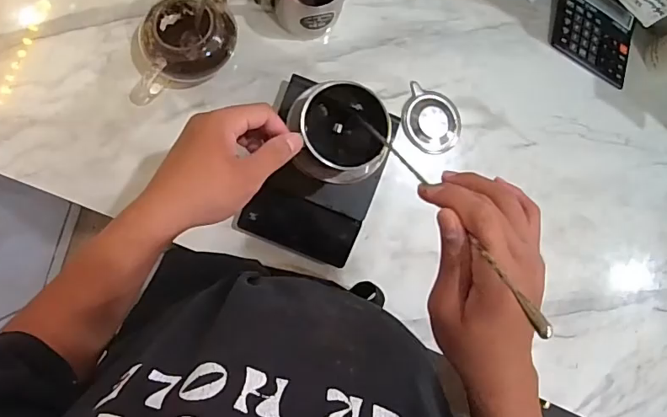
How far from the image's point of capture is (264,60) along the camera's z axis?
0.583 m

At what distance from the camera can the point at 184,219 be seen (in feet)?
1.198

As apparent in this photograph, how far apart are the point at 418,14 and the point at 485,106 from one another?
13.6 cm

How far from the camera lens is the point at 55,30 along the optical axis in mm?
545

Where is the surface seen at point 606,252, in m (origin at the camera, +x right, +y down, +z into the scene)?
(0.395, 0.044, 0.665)

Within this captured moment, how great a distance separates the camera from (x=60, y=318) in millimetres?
330

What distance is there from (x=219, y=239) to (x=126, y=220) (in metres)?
0.222

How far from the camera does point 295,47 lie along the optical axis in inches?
23.34

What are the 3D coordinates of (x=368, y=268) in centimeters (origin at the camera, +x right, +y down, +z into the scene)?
(4.0, 6.7, 59.1)

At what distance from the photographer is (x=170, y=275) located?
0.568 meters

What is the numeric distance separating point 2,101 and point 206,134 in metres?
0.345

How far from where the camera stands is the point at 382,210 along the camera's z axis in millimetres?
603

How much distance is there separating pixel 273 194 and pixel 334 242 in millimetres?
85

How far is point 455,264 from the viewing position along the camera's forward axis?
11.88 inches

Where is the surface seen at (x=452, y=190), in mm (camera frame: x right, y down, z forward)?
(73, -12, 310)

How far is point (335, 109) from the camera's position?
18.03 inches
